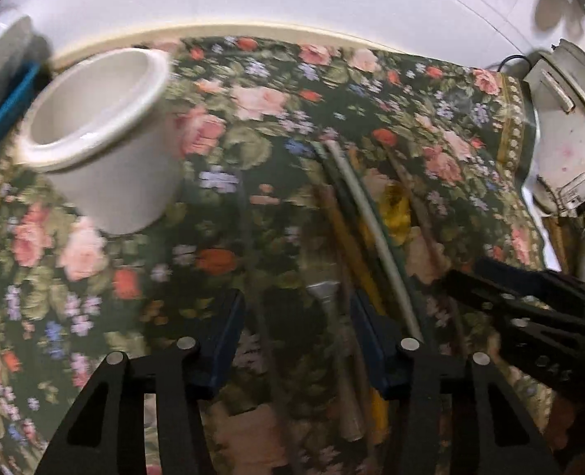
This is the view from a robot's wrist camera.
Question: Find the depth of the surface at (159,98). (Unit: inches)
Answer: 3.5

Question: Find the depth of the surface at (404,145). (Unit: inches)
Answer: 9.2

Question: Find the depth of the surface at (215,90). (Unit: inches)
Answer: 8.4

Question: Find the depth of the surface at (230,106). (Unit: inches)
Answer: 8.1

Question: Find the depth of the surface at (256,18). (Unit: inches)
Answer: 8.8

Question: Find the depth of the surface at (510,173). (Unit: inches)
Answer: 11.0

